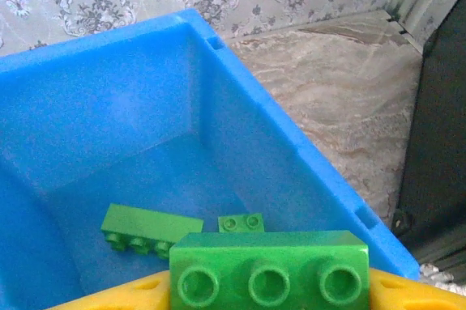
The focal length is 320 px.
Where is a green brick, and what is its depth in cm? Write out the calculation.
Position in the image: (267, 292)
Endpoints: (170, 295), (369, 295)
Span in the image = 369 − 170 = 199 px
True span ≈ 4.6 cm
Depth = focal length × true span / span in the image = 320 × 4.6 / 199 = 7.4 cm
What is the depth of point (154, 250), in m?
0.219
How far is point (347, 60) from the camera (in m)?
0.387
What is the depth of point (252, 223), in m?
0.225
